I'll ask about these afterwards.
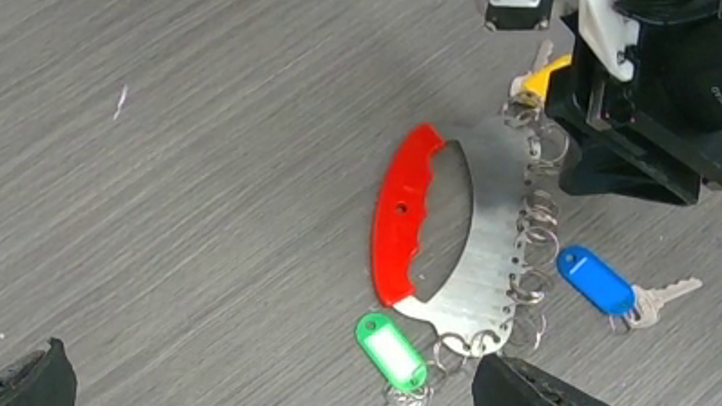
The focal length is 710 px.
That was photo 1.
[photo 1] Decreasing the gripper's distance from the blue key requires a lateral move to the right.
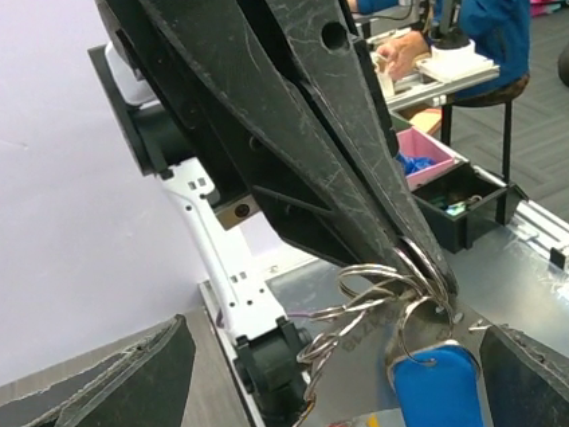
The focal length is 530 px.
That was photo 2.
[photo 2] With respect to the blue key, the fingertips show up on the left side of the frame.
